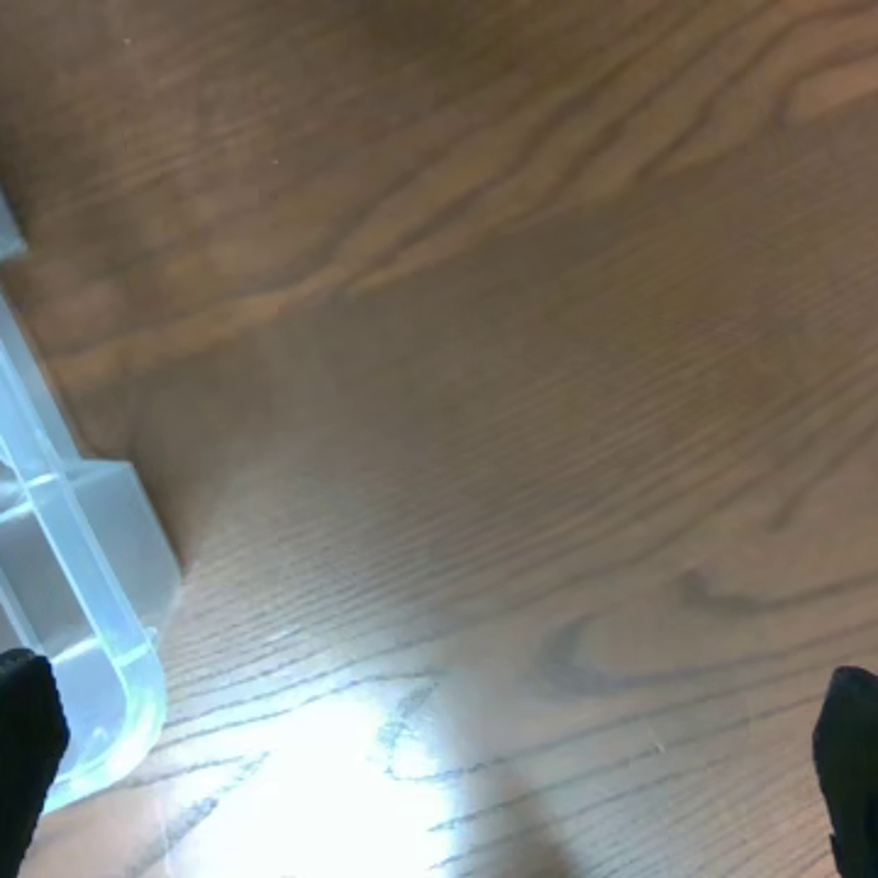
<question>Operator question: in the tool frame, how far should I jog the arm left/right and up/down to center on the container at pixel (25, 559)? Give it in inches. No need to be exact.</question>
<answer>7 in left / 5 in down</answer>
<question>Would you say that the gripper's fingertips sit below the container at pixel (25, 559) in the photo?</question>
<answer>yes</answer>
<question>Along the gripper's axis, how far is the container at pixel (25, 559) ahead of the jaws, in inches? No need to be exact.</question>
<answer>9 in</answer>
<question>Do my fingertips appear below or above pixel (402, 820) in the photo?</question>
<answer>above</answer>
